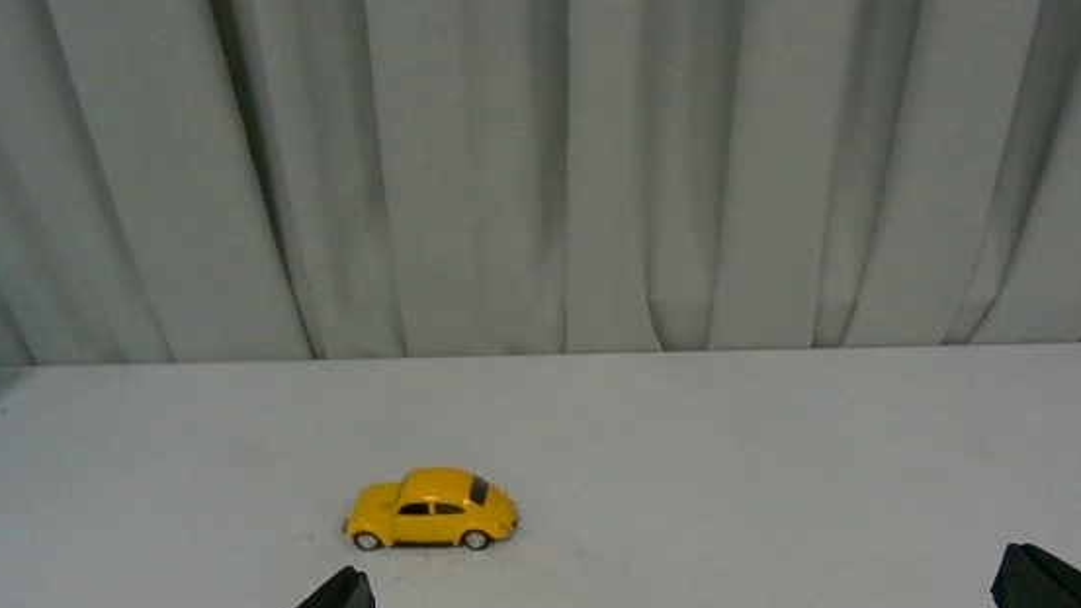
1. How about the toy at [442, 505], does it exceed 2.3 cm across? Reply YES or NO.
YES.
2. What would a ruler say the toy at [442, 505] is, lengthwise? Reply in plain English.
Roughly 9.7 cm at its longest.
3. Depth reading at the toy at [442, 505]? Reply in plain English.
Maybe 46.1 cm.
